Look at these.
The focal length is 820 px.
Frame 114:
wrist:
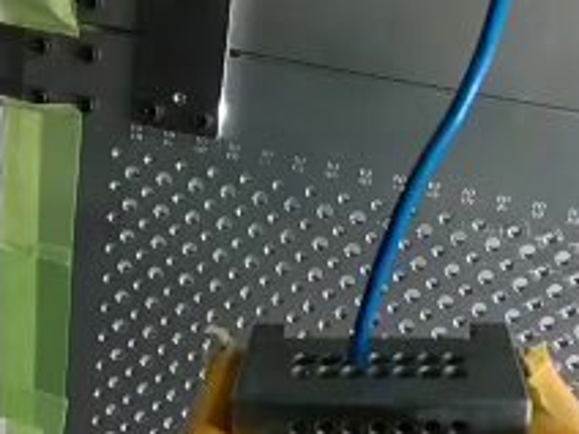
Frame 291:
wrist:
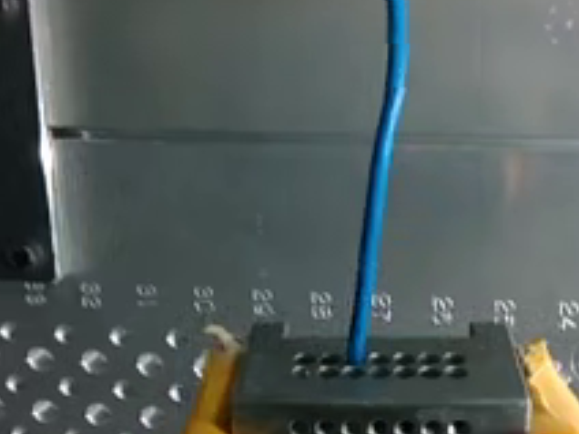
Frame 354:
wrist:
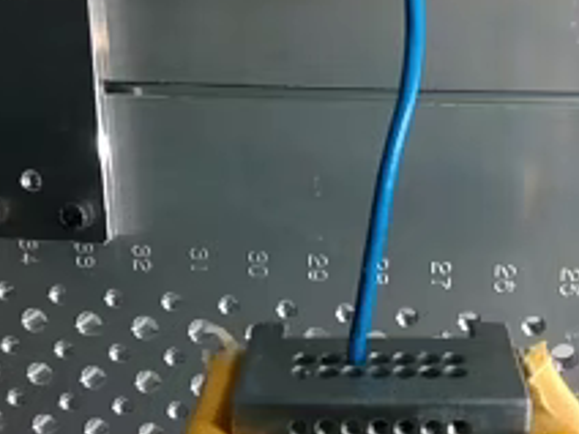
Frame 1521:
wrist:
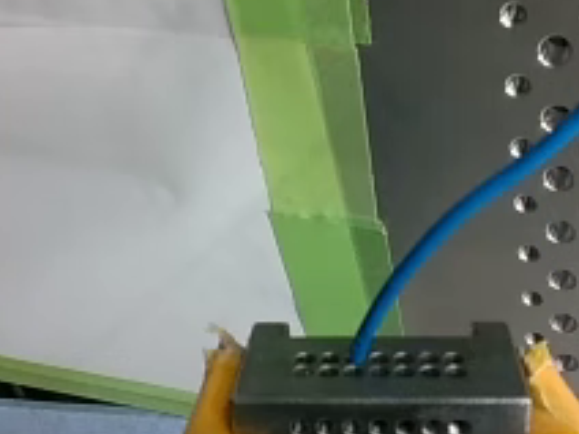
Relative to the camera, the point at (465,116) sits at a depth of 0.234 m.
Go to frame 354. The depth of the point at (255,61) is 0.255 m.
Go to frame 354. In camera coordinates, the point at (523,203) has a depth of 0.244 m.
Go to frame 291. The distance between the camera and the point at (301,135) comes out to 0.259 m.
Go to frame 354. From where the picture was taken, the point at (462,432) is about 0.107 m away.
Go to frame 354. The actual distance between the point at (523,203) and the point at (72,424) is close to 0.177 m.
